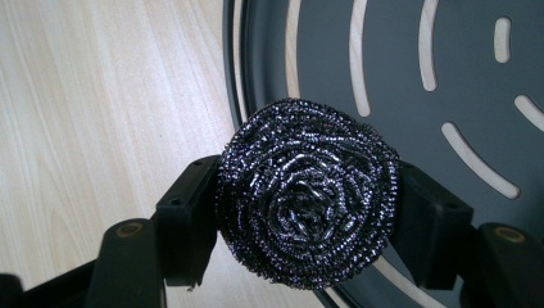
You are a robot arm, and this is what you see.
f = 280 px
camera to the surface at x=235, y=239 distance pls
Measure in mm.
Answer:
71 mm.
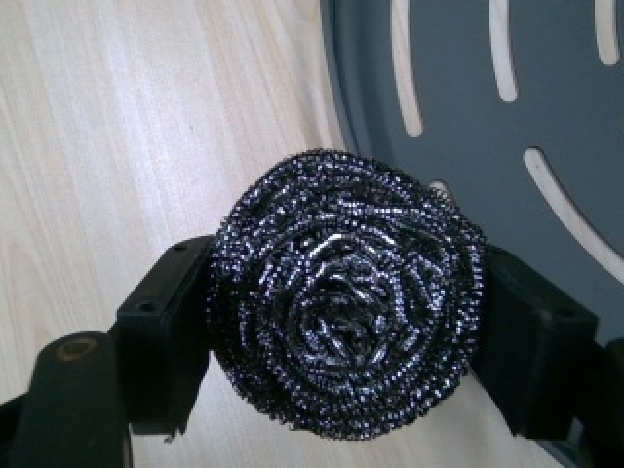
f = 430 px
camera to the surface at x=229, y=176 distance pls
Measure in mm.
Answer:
189 mm.
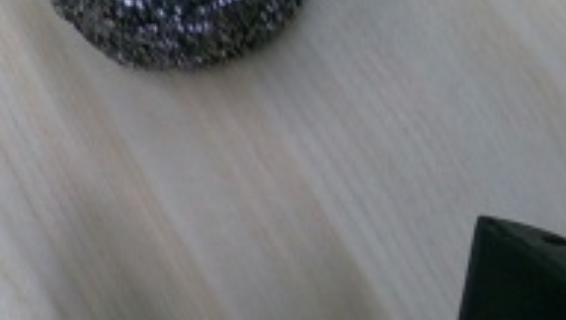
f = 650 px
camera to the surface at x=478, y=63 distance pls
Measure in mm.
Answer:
143 mm.
